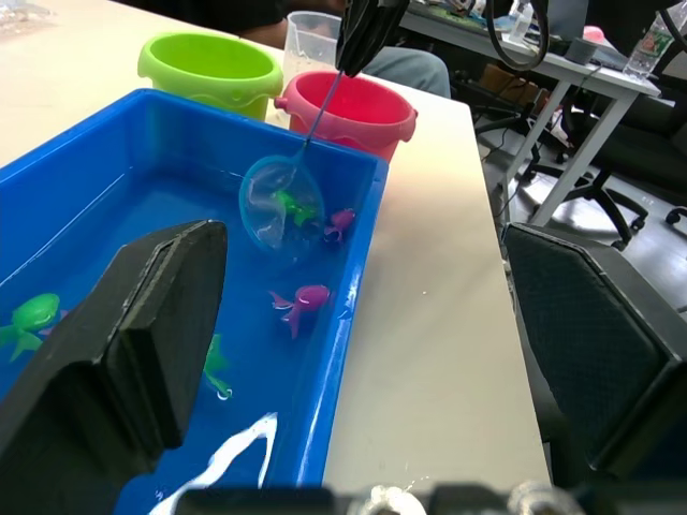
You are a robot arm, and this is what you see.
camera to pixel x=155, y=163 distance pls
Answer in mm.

328 millimeters

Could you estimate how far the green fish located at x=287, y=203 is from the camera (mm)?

300 millimeters

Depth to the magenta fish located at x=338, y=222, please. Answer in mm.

312 millimeters

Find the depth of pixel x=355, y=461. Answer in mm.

204 millimeters

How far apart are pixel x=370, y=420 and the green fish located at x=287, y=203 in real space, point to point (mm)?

156 millimeters

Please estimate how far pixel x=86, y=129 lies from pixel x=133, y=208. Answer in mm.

69 millimeters

